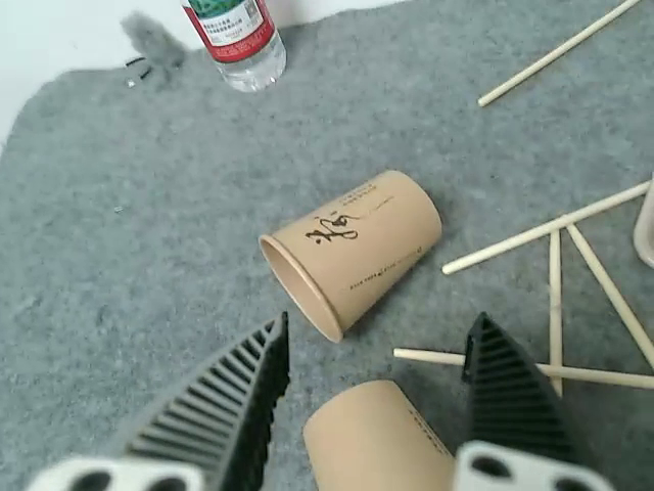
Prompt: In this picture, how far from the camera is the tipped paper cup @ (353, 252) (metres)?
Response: 0.242

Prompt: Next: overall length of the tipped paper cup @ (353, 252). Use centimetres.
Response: 10.6

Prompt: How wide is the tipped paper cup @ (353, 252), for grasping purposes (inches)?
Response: 2.3

